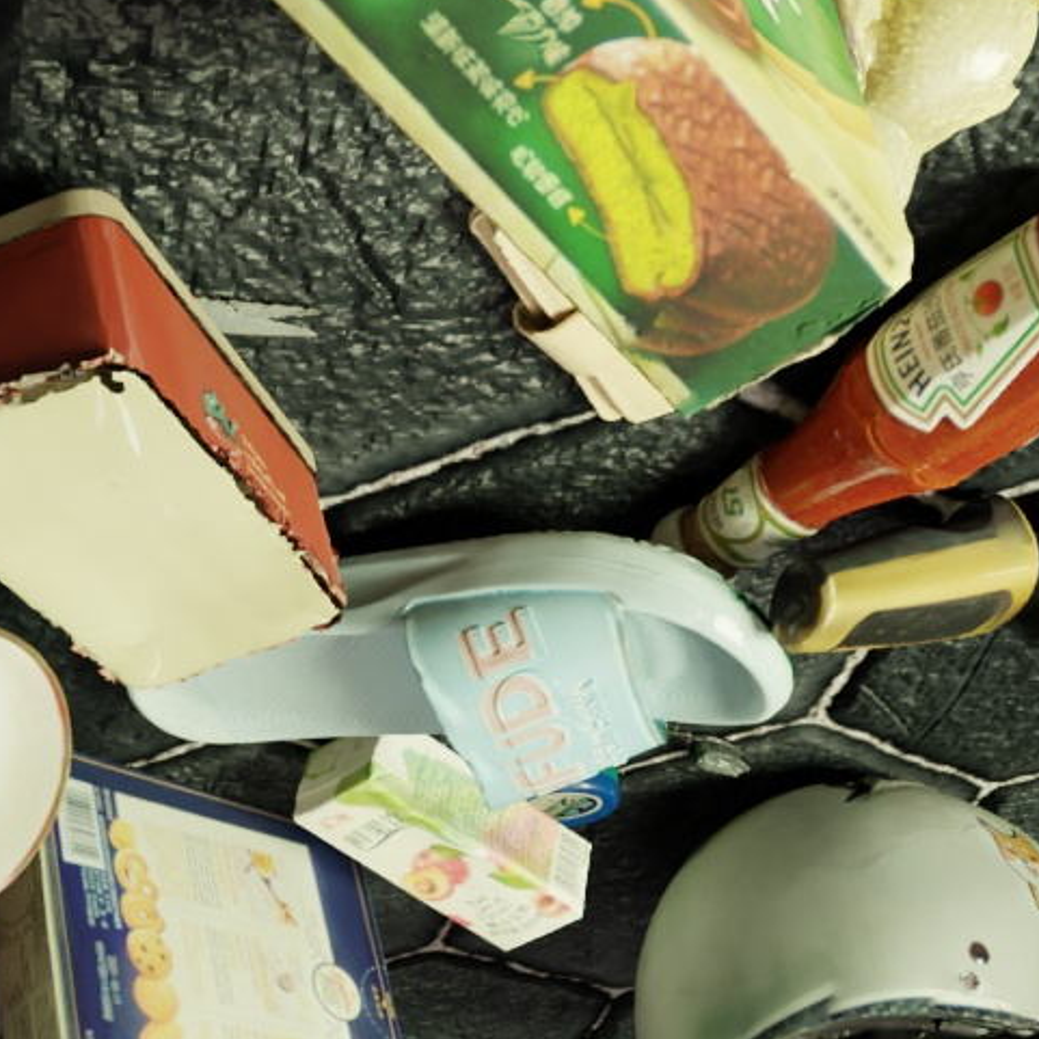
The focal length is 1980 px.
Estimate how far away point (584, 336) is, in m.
0.594
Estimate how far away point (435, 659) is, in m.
0.677
